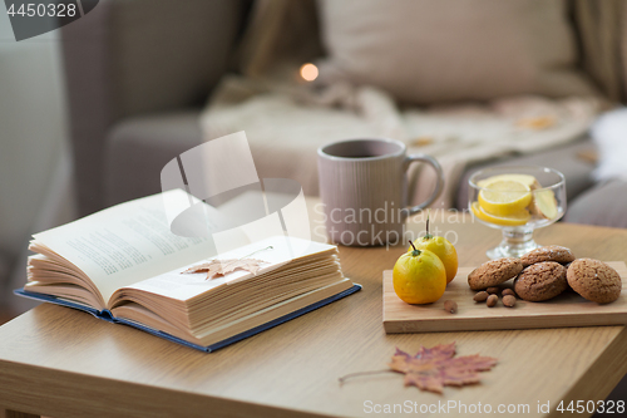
[request] Guess the length of the open book. Use a full sentence.
[reply] Measured along its longest side, the open book is about 286 mm.
[request] Give an estimate of the overall length of the blue book cover. Use a full sentence.
[reply] The overall length of the blue book cover works out to 295 mm.
[request] Kindly provide the distance between the open book at (159,280) and the book page at (252,251). Use a full sentence.
[reply] The open book at (159,280) and the book page at (252,251) sit about 91 mm from each other.
[request] What's the biggest dimension of the book page at (252,251)? Use a full sentence.
[reply] In real life, the book page at (252,251) is about 177 mm long.
